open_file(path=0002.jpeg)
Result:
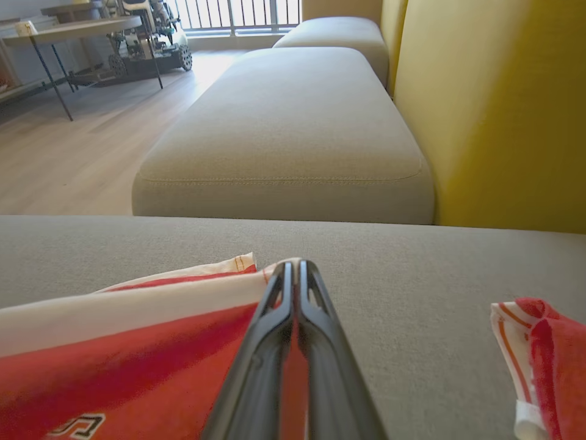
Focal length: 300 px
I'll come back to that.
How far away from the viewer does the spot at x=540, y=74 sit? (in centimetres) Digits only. 36.7
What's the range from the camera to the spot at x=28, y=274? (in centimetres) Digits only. 29.7
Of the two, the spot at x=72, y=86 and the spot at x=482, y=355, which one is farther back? spot at x=72, y=86
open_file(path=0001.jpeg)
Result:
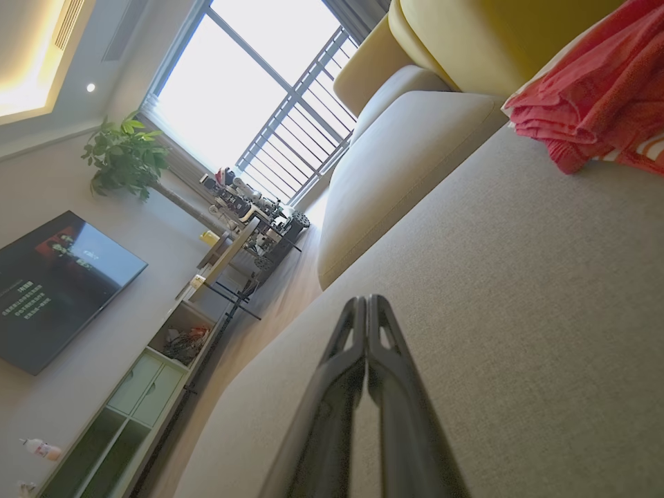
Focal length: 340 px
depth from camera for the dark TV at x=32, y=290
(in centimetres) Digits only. 241.0
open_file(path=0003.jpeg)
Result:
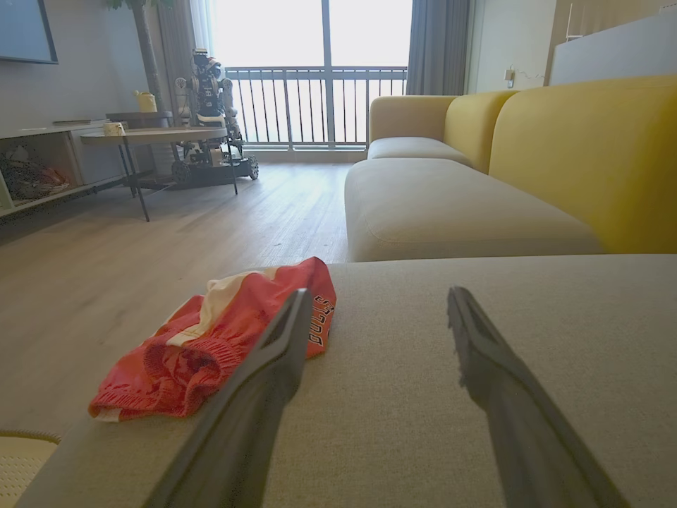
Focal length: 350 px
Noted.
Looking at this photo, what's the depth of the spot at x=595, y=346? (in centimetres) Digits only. 30.4
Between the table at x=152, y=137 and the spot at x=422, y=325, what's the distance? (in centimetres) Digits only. 213.2
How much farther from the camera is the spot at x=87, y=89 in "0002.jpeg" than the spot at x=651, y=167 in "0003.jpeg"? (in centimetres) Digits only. 184.7
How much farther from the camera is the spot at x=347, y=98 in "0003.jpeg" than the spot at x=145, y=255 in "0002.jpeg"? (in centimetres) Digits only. 370.6
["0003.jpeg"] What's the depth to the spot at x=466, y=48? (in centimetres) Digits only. 344.6
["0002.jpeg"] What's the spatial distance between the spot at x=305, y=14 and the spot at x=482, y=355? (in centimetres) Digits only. 290.0
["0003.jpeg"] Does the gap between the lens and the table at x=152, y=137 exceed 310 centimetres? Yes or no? No.
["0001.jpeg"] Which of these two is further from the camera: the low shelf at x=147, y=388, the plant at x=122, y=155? plant
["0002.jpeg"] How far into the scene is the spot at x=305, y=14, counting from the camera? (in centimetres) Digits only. 252.3
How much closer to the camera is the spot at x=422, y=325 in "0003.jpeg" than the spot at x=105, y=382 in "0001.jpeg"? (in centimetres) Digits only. 203.1
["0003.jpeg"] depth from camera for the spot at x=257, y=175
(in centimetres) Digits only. 333.7
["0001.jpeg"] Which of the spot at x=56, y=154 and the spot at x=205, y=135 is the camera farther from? spot at x=205, y=135
